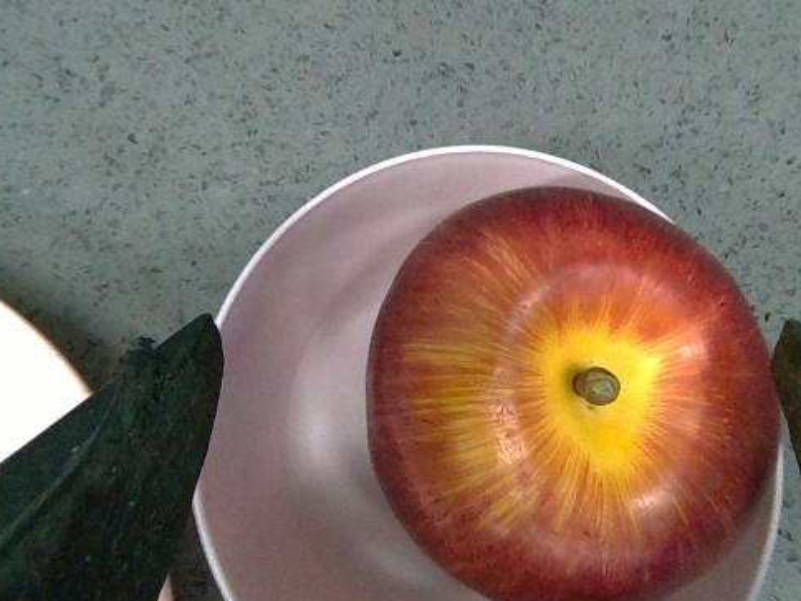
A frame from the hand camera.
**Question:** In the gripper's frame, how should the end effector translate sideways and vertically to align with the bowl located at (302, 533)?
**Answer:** Left: 3.8 cm and down: 6.3 cm

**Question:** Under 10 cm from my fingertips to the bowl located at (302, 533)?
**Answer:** Yes

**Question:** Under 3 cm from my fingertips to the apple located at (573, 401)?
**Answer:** Yes

